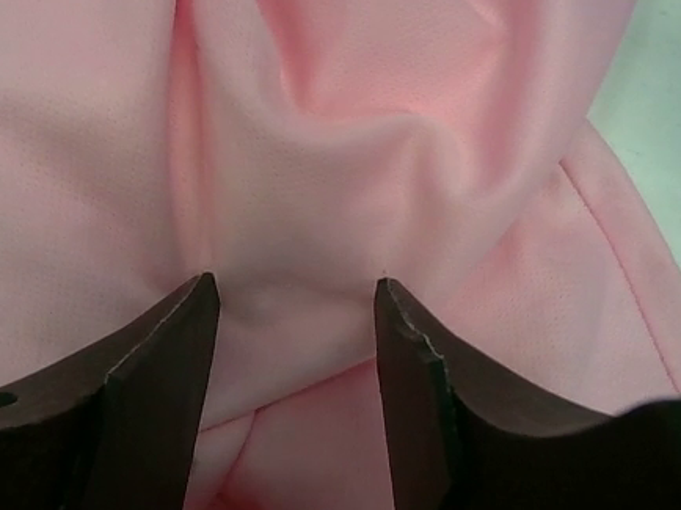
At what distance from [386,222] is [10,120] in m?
0.09

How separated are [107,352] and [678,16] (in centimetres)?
17.4

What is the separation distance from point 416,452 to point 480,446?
0.04 m

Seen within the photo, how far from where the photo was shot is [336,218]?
0.472 ft

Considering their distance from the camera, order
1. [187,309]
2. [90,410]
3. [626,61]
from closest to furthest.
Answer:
[90,410] → [187,309] → [626,61]

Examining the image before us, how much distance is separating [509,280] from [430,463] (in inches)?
3.19

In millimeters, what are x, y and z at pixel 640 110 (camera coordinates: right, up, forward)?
(84, 41, 172)

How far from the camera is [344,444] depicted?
158 millimetres

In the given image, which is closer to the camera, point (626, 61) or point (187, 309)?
point (187, 309)

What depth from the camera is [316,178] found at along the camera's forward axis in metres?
0.14

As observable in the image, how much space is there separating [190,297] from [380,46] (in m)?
0.08

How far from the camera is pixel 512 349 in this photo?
15.8 centimetres

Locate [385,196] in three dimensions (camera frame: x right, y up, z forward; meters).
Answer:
(0.011, 0.014, 0.148)

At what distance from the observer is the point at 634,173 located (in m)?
0.17

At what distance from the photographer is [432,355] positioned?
9.9cm

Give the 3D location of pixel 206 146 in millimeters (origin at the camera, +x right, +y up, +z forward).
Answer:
(-31, 25, 142)

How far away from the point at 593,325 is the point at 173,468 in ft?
0.37

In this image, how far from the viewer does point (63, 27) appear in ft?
0.44

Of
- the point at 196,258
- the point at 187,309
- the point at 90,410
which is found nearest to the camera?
the point at 90,410

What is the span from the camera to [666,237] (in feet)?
0.57

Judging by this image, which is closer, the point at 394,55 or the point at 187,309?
the point at 187,309

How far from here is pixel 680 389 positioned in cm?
16.8

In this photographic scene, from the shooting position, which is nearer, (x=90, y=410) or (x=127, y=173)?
(x=90, y=410)
